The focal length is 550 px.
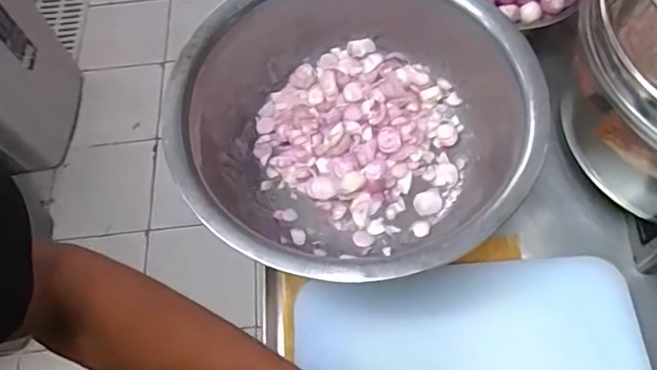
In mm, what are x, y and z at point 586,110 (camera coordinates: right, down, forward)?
(304, -87, 622)

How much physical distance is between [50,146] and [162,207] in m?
0.359

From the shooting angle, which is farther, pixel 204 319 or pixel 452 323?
pixel 452 323

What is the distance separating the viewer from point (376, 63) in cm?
69.5

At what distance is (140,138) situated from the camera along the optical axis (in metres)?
1.743

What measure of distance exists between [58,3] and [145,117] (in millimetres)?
702

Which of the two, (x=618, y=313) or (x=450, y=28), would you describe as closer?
(x=618, y=313)

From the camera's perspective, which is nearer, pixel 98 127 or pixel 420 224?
pixel 420 224

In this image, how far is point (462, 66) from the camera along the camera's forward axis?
0.675 meters

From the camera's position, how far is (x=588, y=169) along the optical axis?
639mm

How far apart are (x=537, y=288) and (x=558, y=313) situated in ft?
0.105

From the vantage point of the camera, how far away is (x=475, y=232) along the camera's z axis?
18.80 inches

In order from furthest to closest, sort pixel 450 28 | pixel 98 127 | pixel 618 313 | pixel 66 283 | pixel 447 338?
pixel 98 127
pixel 450 28
pixel 447 338
pixel 618 313
pixel 66 283

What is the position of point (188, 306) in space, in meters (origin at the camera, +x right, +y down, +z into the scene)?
(-0.101, 0.088, 0.407)

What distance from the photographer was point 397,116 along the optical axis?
656 mm

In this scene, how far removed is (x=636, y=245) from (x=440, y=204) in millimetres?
222

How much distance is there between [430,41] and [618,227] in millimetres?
312

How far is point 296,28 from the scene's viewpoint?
26.53 inches

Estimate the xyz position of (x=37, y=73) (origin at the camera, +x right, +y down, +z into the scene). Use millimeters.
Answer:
(-798, -309, 1555)

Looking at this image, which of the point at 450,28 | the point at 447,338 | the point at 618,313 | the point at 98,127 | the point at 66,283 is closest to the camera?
the point at 66,283

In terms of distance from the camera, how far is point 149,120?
5.776 feet

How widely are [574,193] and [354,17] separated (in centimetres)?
33.9

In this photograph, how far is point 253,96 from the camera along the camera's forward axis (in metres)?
0.680
